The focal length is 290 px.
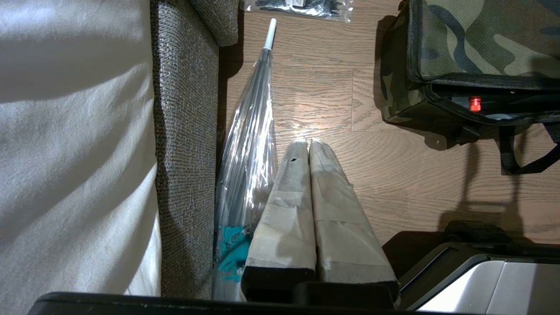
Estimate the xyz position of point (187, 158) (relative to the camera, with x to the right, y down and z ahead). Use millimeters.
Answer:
(-114, -3, 341)

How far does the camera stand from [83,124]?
0.173 metres

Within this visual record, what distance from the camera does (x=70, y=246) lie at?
0.168m

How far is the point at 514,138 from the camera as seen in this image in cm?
58.2

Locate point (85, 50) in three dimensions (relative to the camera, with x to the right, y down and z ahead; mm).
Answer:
(-123, -69, 175)

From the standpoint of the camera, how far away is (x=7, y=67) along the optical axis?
12.9cm

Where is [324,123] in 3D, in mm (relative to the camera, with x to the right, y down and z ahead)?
(90, -80, 593)

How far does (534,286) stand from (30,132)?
21.25 inches

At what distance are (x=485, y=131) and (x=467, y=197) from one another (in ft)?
0.462

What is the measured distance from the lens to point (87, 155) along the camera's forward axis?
0.176 metres

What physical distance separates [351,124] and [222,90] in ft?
0.919

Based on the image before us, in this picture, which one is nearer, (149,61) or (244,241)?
(149,61)

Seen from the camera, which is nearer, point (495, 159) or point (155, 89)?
point (155, 89)

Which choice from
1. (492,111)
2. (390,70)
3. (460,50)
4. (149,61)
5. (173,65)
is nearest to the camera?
(149,61)

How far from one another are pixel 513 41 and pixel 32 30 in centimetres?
55.9

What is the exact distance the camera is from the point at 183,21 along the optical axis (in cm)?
31.2

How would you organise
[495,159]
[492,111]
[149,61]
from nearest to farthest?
[149,61], [492,111], [495,159]

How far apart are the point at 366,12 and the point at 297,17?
0.143 metres

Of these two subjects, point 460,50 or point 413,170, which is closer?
point 460,50

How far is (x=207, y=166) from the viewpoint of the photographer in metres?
0.431

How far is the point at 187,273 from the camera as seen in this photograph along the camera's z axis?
1.175 ft

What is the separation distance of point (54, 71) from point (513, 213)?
0.759m

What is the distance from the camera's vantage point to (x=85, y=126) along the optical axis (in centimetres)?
17.5
